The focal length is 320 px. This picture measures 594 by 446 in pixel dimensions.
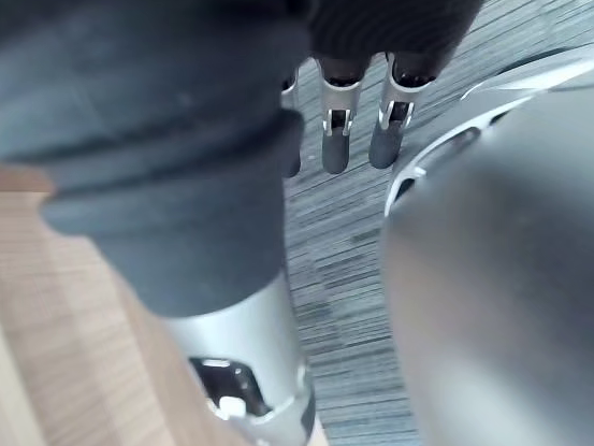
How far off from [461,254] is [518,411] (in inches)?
1.70

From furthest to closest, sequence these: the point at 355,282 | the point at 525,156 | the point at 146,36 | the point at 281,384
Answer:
the point at 355,282 > the point at 525,156 > the point at 281,384 > the point at 146,36

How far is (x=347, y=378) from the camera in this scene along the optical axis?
0.640 m

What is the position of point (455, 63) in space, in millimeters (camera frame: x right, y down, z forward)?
(245, -244, 517)

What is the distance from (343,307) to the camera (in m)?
0.631

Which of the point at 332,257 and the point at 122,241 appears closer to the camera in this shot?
the point at 122,241

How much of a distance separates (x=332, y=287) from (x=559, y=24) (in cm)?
53.0

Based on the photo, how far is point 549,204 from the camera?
0.302ft

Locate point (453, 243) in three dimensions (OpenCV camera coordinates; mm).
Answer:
(47, 6, 96)

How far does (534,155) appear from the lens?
10.8 centimetres

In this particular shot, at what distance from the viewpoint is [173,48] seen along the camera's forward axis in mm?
42

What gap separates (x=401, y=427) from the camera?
60.5cm

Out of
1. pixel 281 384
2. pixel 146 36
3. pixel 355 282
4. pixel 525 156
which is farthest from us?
pixel 355 282

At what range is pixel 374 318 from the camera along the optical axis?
60.9 cm

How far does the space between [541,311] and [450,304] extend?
19 millimetres

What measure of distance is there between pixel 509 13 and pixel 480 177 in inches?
20.96

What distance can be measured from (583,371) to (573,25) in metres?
0.597

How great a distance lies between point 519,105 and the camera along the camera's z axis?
0.419 ft

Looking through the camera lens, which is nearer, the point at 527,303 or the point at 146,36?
the point at 146,36

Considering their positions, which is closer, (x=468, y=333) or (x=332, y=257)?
(x=468, y=333)

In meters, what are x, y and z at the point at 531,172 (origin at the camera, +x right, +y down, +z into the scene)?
(0.073, -0.016, 0.103)

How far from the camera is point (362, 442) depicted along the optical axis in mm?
639

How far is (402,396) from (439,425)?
24.47 inches
